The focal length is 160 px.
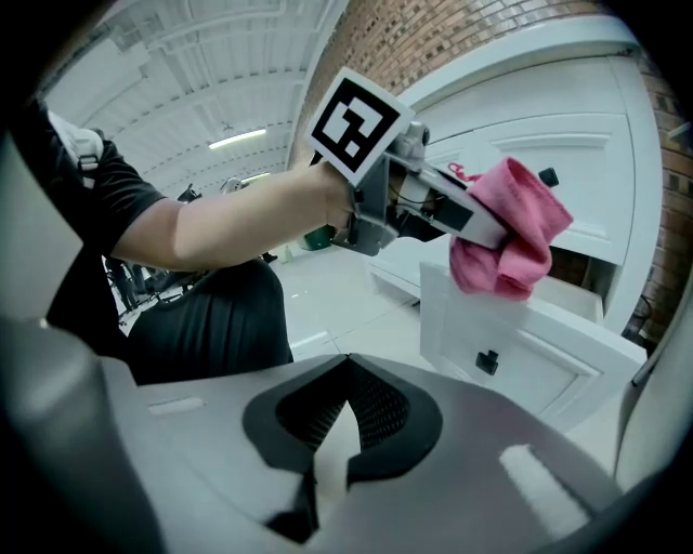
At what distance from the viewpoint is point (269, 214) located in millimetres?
146

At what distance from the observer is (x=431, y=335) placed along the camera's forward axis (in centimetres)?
27.1

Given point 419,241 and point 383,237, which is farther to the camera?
point 419,241

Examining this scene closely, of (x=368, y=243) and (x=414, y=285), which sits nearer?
(x=368, y=243)

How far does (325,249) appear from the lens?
8.283ft

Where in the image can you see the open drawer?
(521,343)

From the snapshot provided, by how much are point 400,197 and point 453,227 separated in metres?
0.049

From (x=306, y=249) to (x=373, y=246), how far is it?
2.625m

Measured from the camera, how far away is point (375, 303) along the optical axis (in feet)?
3.009

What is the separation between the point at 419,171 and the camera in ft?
0.334

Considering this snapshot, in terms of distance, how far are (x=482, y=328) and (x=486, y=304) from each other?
0.041 metres

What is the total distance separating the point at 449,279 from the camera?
7.71 inches

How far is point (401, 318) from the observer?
74.7cm

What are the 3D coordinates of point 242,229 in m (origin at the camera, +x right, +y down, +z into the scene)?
(-0.109, -0.045, 0.146)

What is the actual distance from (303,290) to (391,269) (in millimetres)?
812

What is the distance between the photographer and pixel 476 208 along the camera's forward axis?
0.098 m

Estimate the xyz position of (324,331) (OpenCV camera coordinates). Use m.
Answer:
(-0.125, 0.287, 0.785)

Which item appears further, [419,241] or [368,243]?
[419,241]
